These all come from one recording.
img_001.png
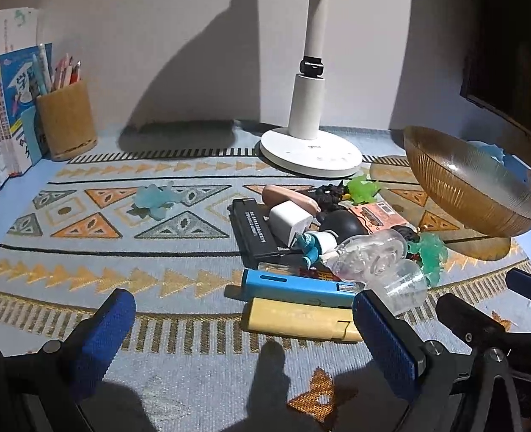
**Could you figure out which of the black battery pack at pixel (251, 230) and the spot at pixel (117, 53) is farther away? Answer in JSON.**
{"result": "spot at pixel (117, 53)"}

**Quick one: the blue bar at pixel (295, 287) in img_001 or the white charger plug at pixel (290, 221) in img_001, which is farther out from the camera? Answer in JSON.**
{"result": "white charger plug"}

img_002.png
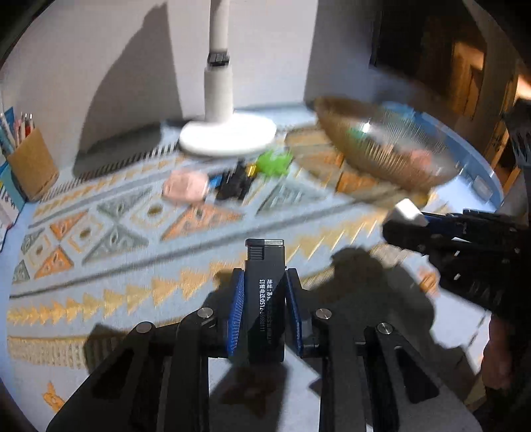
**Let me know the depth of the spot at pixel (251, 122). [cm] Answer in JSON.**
{"result_cm": 32.1}

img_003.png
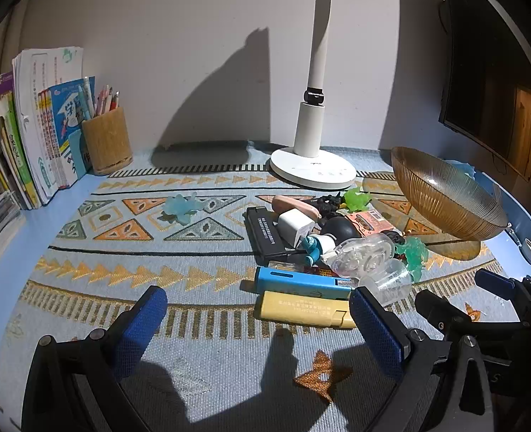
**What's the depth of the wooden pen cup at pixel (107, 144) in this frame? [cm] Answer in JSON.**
{"result_cm": 31.4}

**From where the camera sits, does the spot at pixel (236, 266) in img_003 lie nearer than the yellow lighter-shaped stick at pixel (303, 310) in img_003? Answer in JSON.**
{"result": false}

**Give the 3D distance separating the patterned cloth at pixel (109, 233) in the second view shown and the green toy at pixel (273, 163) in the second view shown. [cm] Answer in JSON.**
{"result_cm": 21.0}

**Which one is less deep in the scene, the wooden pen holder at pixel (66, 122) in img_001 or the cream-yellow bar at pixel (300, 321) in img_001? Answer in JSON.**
{"result": "cream-yellow bar"}

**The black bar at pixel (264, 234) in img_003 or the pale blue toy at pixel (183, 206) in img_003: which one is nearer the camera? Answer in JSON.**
{"result": "black bar"}

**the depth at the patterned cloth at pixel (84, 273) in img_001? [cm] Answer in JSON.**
{"result_cm": 17.3}

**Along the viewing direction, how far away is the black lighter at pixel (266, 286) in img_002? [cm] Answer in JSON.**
{"result_cm": 11.8}

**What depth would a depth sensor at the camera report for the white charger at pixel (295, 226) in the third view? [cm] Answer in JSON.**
{"result_cm": 20.9}

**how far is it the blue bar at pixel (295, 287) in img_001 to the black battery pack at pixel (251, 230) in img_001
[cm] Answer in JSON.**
{"result_cm": 7.4}

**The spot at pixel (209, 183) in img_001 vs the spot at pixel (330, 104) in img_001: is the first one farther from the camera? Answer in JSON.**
{"result": false}

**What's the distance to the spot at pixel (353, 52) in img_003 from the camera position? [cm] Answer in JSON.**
{"result_cm": 33.3}

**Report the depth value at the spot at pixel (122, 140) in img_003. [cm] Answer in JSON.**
{"result_cm": 34.2}

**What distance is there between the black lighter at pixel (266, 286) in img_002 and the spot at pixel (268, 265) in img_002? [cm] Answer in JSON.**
{"result_cm": 1.3}

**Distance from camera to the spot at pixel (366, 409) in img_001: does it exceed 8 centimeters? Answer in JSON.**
{"result": true}

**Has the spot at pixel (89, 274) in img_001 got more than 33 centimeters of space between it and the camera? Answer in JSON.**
{"result": false}

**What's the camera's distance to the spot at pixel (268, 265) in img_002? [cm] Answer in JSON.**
{"result_cm": 12.4}

